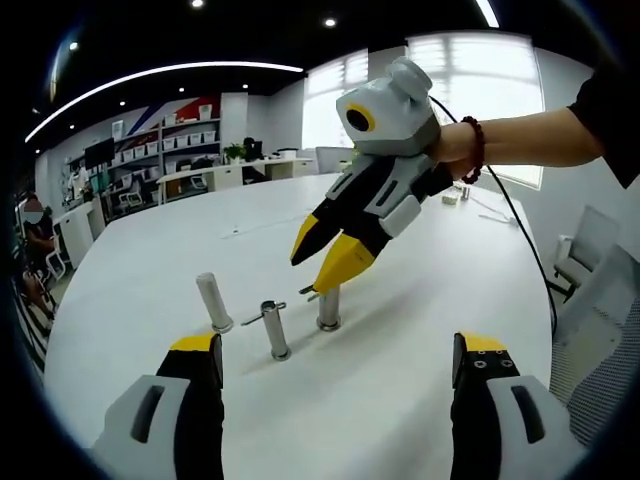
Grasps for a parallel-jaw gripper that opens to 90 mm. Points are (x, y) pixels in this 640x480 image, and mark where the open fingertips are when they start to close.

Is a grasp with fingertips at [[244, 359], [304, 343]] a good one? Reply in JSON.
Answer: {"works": false, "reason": "slips"}

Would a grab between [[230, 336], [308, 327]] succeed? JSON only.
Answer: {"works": true}

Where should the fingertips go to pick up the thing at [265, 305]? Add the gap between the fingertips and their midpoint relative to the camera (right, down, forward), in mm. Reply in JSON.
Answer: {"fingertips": [[270, 354], [285, 311]], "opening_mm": 50, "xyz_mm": [-45, 74, 163]}

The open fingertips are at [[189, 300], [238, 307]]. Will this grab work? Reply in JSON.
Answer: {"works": true}

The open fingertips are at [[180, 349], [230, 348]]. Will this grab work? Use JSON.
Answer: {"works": false, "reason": "misses"}

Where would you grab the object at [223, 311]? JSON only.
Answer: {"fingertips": [[195, 307], [231, 295]]}

